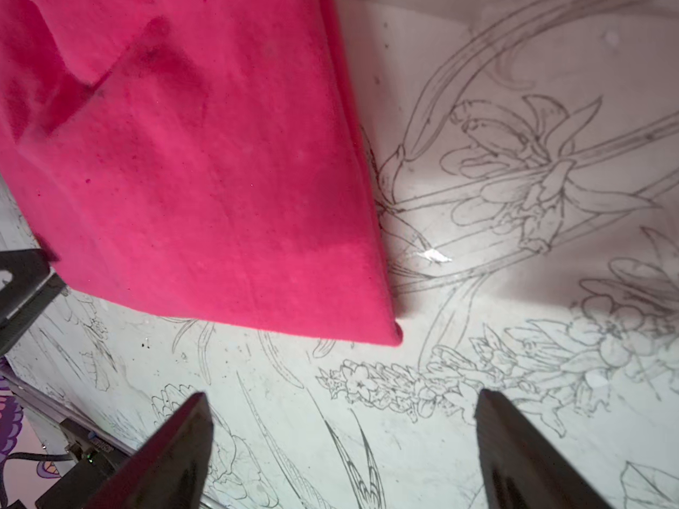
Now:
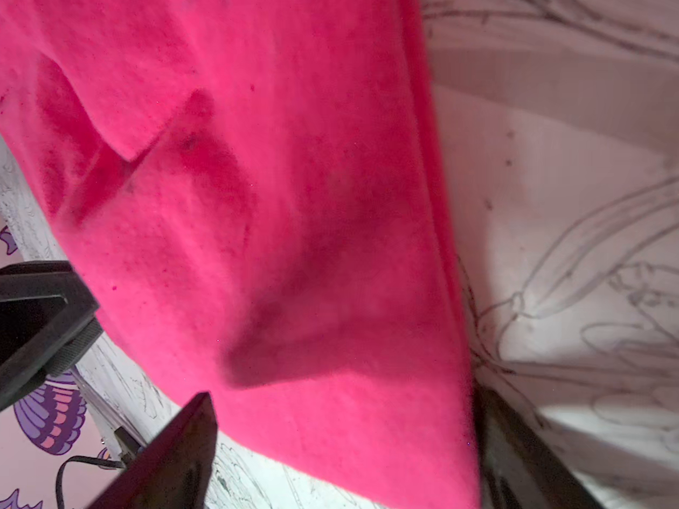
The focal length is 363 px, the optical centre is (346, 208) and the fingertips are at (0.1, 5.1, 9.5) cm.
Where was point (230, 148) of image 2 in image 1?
[187, 54]
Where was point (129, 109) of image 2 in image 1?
[93, 34]
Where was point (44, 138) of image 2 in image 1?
[5, 69]
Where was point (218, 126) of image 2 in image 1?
[176, 39]
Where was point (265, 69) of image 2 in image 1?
out of view
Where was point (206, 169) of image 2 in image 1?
[168, 69]
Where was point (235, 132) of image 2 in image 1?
[191, 39]
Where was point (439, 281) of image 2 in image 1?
[343, 124]
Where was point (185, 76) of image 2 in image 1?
[144, 6]
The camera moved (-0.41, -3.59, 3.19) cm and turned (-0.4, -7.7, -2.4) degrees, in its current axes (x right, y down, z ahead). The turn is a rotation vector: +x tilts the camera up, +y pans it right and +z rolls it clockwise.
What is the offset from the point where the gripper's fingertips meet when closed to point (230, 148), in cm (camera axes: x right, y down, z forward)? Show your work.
Match in image 1: (187, 54)
Lens distortion: small, but non-square pixels can throw off triangulation
Estimated depth: about 9.2 cm
Right of the camera = (x - centre x) * depth / focal length = (230 - 346) * 9.2 / 363 = -2.9 cm
Down from the camera = (y - centre y) * depth / focal length = (148 - 208) * 9.2 / 363 = -1.5 cm
From the fingertips = (right, down, depth) - fingertips = (-2.9, -1.5, 9.2) - (0.1, 5.1, 9.5) = (-3.0, -6.6, -0.3) cm
Between the fingers? no
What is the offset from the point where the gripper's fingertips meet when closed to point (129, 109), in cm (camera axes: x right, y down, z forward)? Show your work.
Match in image 1: (93, 34)
Lens distortion: small, but non-square pixels can throw off triangulation
Estimated depth: about 10.3 cm
Right of the camera: about -6.2 cm
Down from the camera: about -2.6 cm
From the fingertips = (right, down, depth) - fingertips = (-6.2, -2.6, 10.3) - (0.1, 5.1, 9.5) = (-6.3, -7.7, 0.8) cm
Between the fingers? no
